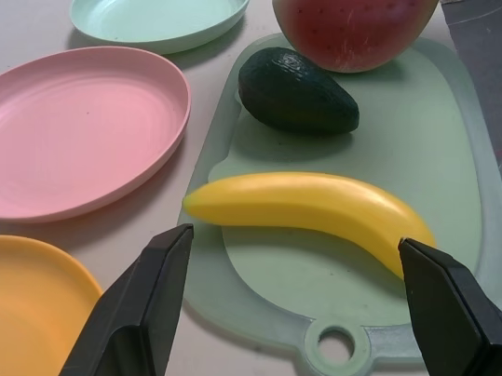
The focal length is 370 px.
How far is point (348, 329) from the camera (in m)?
0.183
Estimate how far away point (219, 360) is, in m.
0.185
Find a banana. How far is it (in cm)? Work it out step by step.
Position in the image: (317, 208)
Edges: (214, 181), (435, 245)
Size in pixels = √((435 - 214)² + (245 - 181)²) = 230 px
Real size ≈ 12.4 cm
Distance from the camera = focal length · real size / size in pixels = 370 · 12.4 / 230 = 19.9 cm
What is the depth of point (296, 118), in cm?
25.4
